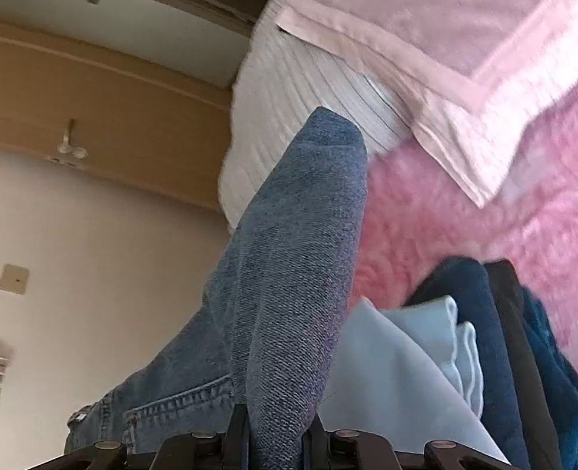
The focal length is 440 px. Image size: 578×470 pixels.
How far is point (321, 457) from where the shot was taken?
0.089m

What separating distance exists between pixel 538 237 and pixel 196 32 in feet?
9.992

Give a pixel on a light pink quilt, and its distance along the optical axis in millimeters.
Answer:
[441, 13], 365 millimeters

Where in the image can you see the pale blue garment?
[399, 355]

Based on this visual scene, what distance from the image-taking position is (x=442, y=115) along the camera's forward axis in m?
0.391

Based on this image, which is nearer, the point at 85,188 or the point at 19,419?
the point at 19,419

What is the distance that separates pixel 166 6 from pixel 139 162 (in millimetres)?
1734

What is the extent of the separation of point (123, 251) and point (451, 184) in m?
1.256

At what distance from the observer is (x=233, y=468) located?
0.275 ft

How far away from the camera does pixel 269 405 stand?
4.19 inches

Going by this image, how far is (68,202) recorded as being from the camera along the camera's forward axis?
1.437m

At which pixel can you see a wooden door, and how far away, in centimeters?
[40,96], 149.9 centimeters

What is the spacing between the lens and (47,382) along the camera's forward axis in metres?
1.080

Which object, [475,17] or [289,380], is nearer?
[289,380]

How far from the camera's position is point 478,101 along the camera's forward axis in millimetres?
356

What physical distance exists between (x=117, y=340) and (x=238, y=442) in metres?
1.346

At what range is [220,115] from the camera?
6.858 feet

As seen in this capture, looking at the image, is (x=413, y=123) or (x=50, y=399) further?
(x=50, y=399)

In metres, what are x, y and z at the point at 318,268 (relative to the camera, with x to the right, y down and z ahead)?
(0.009, 0.010, 0.128)

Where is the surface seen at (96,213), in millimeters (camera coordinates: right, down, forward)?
(-693, -96, 1487)
